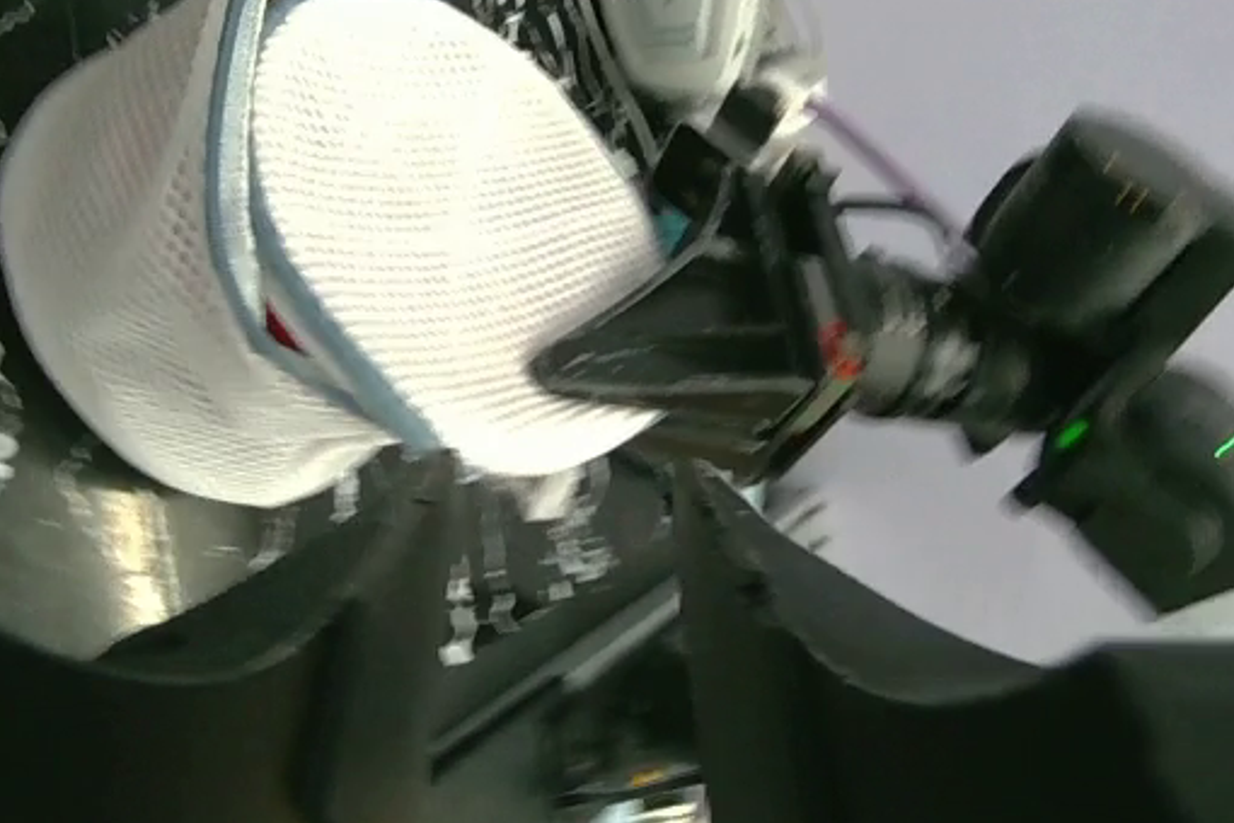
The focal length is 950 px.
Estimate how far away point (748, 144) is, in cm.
37.0
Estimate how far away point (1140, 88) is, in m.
0.637
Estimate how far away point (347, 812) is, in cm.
9.1
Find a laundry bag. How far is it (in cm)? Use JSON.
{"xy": [303, 219], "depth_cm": 22.5}
